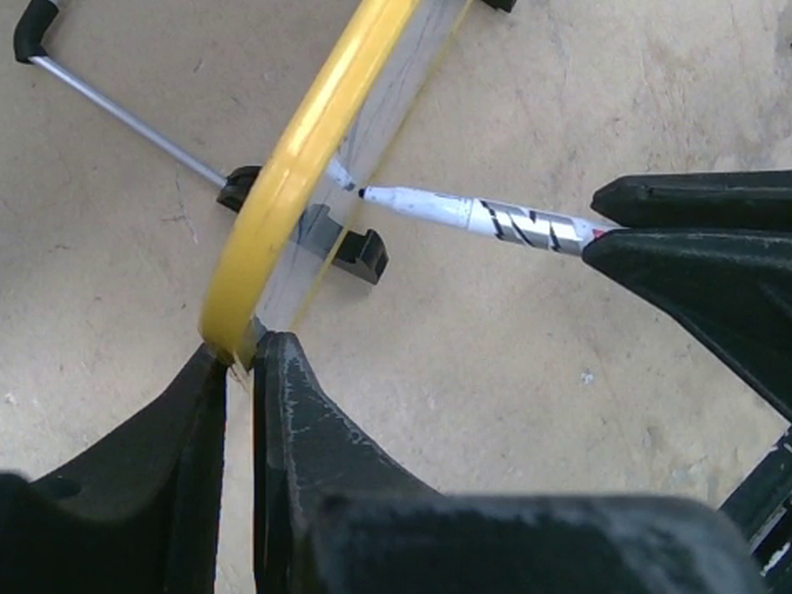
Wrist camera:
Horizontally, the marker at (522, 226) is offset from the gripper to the right.
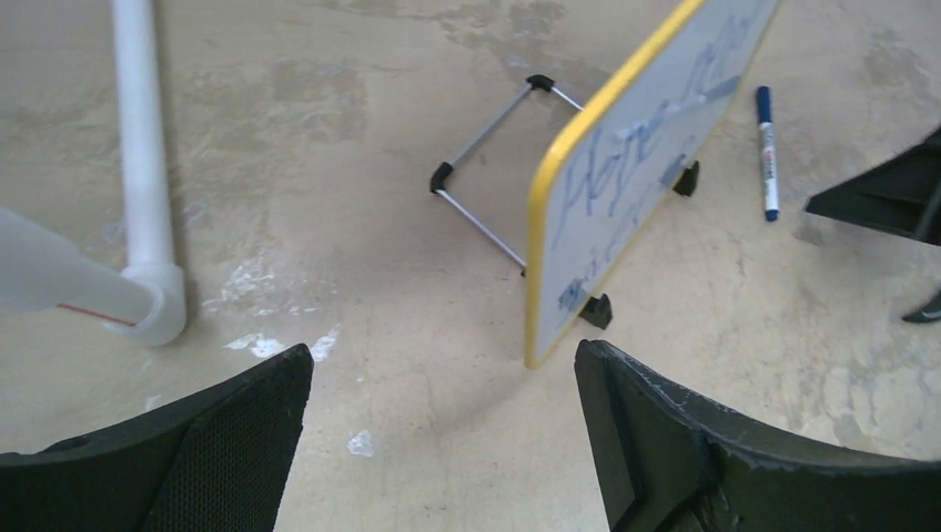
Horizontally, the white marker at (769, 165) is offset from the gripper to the right.
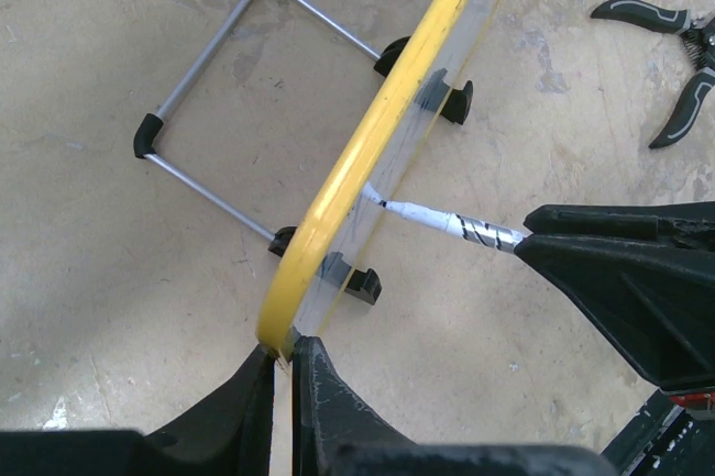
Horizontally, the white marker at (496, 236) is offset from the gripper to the right.
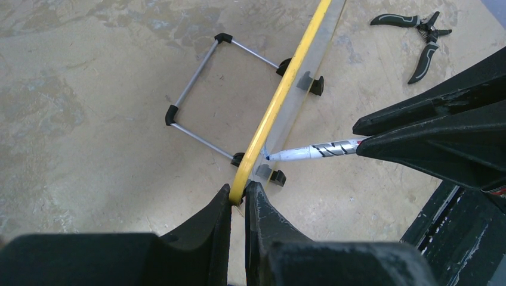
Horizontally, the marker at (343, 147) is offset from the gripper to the right.
